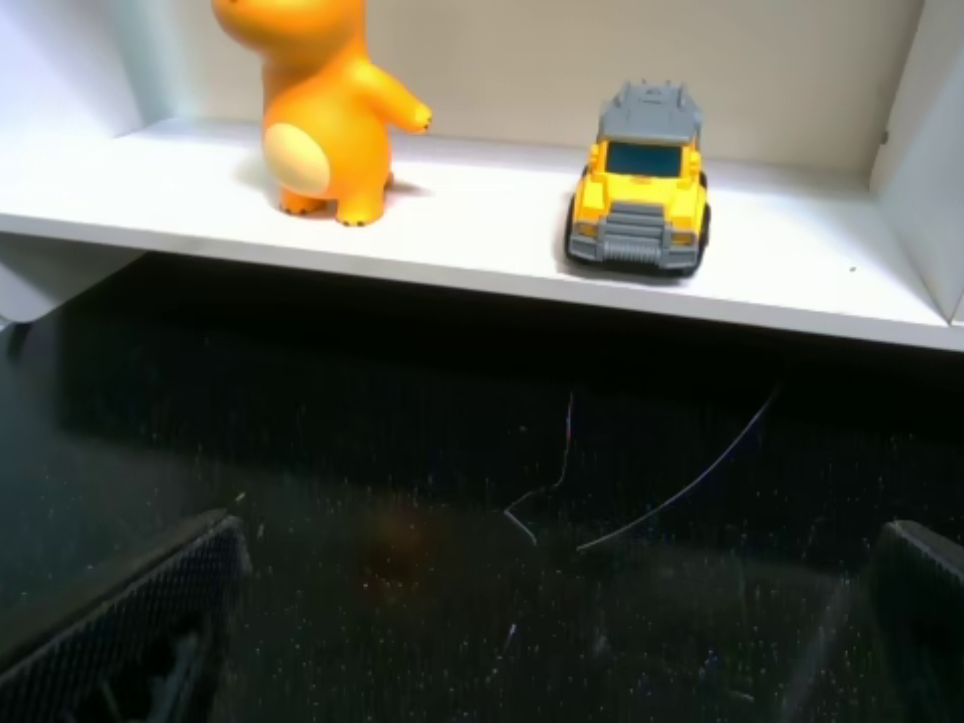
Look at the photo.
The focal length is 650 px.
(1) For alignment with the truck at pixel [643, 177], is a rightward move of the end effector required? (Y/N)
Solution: Y
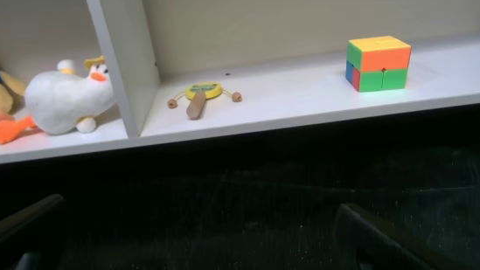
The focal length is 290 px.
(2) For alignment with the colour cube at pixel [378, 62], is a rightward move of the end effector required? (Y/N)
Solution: Y
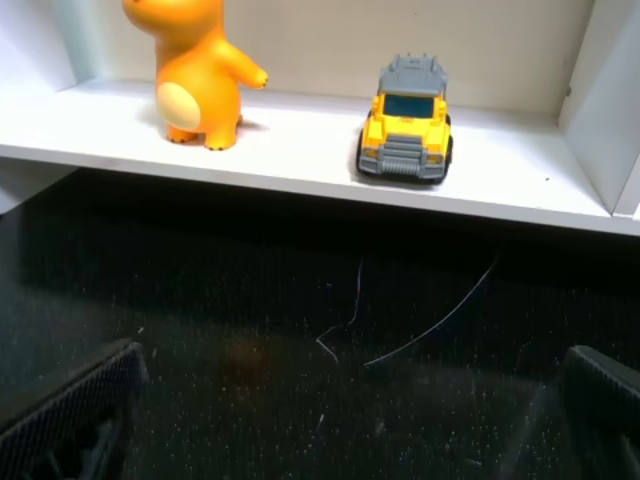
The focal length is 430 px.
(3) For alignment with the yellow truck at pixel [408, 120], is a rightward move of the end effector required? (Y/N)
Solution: Y
